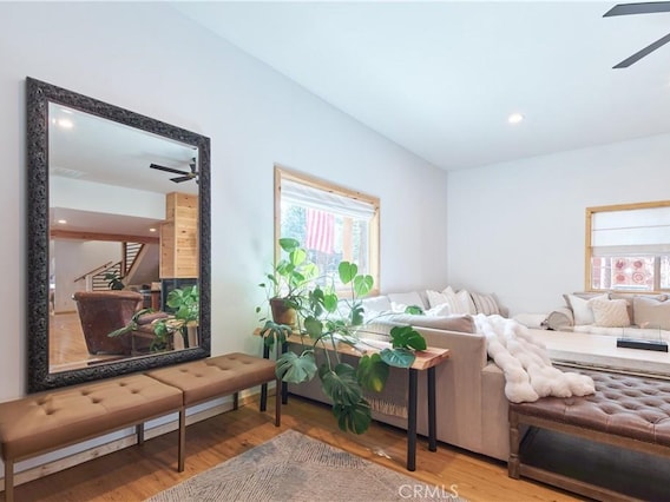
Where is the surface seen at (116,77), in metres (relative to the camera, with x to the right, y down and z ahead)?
(-1.40, -1.11, 2.25)

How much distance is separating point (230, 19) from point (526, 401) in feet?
10.6

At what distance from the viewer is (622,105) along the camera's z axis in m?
3.92

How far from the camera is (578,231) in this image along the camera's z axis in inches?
207

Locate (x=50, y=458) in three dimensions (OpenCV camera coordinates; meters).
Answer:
(-1.57, 1.15, 1.94)

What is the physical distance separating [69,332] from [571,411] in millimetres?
2790

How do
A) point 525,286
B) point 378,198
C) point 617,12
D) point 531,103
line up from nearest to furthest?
point 617,12
point 531,103
point 378,198
point 525,286

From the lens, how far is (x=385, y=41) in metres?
2.83

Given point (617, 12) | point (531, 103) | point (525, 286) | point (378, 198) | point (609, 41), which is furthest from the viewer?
point (525, 286)

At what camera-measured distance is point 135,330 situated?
235cm

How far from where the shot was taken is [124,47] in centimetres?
229

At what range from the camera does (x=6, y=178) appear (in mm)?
1827

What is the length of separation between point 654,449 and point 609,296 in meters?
3.83

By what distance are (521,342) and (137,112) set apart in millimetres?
2990

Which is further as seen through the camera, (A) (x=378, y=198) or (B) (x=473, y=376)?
(A) (x=378, y=198)

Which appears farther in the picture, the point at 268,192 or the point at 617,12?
the point at 268,192

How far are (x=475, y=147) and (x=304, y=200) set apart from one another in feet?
9.78

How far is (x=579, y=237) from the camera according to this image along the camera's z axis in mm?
5253

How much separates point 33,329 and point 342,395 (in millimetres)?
1751

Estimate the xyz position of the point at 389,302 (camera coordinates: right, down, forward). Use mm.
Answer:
(659, 618, 4309)

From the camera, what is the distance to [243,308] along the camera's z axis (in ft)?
9.85

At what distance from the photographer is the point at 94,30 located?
2.15m
